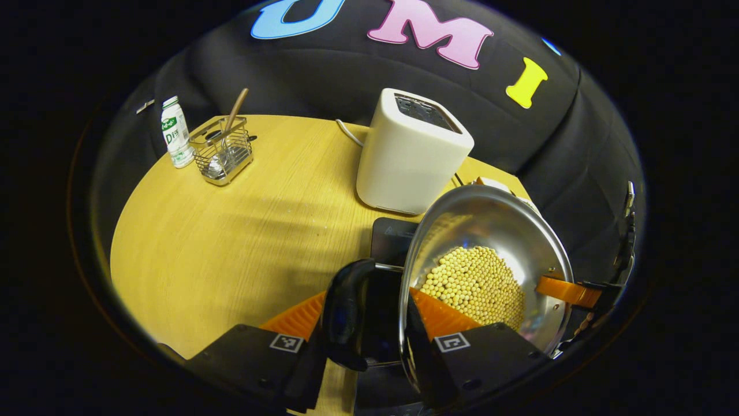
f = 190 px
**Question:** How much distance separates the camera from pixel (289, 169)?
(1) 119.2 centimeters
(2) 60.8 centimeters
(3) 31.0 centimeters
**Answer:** (3)

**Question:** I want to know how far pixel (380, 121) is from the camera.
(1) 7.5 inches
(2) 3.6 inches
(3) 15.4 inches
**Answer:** (1)

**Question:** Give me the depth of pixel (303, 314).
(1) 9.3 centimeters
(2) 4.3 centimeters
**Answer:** (1)

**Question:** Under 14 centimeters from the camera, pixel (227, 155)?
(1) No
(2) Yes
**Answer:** (1)

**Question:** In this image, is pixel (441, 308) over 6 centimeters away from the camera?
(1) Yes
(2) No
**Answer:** (1)

